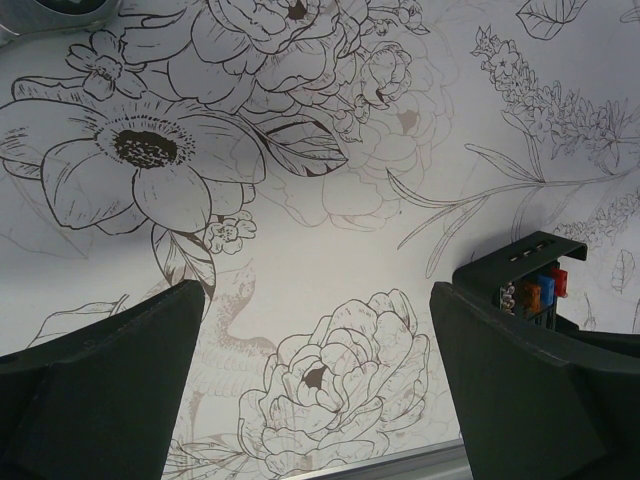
Operator: how much further is the surface at (473, 247) than the surface at (281, 360) from the cam
(Unit: m)
Robot: 0.041
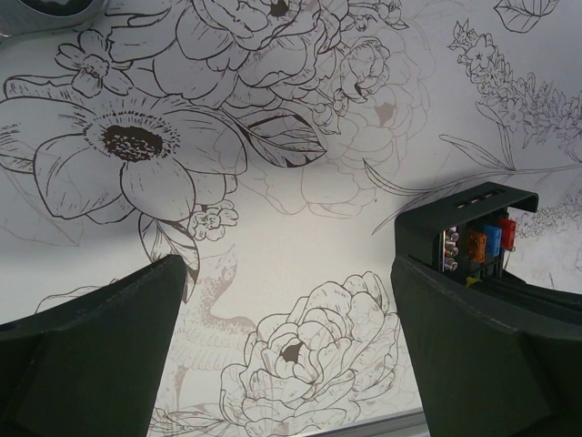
Operator: how much further is the surface at (508, 54) than the surface at (8, 243) from the cam
(Unit: m)
Robot: 0.075
